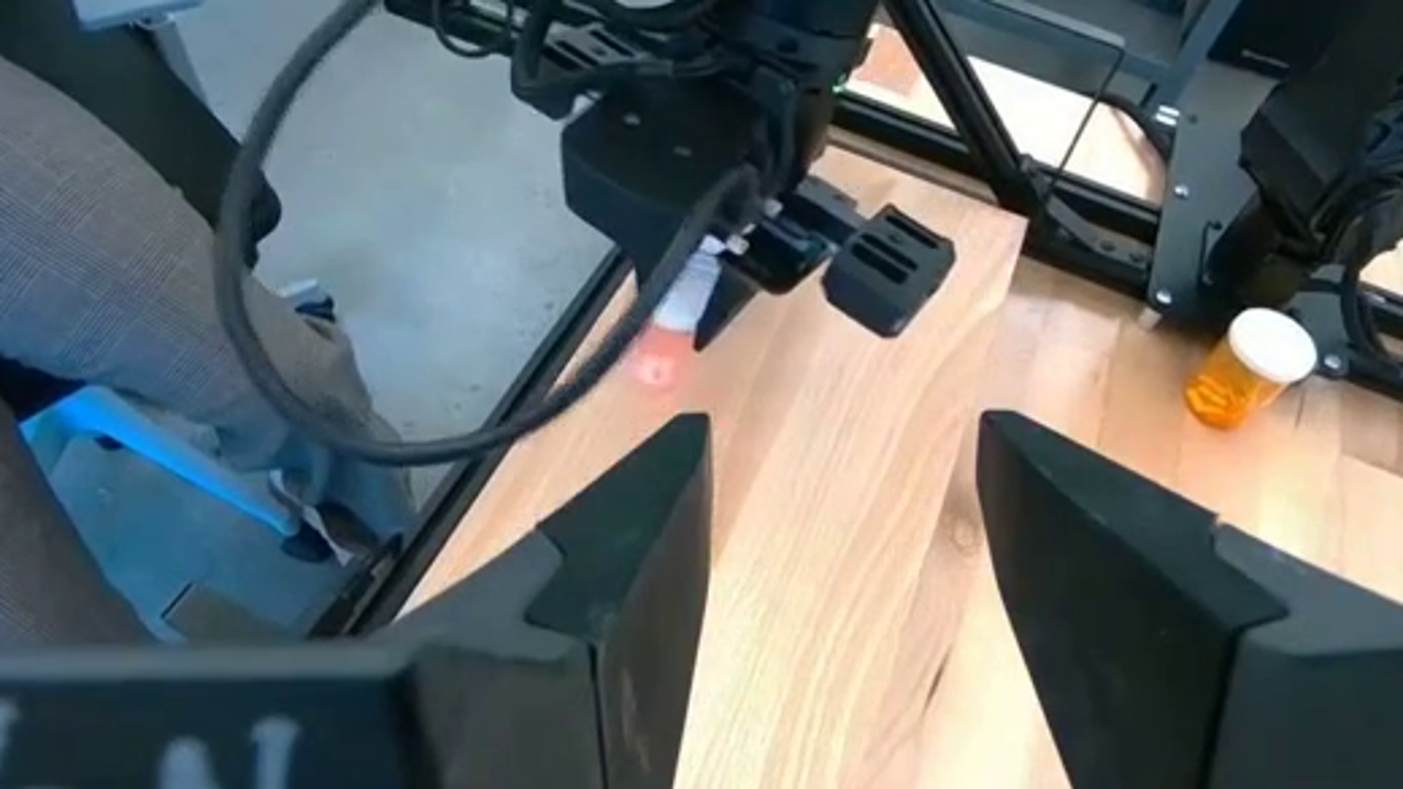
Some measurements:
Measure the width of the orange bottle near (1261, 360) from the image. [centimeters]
Around 4 centimeters across.
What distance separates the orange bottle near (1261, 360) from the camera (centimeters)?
It's about 47 centimeters away.
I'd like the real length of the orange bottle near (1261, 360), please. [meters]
That's around 0.08 meters.
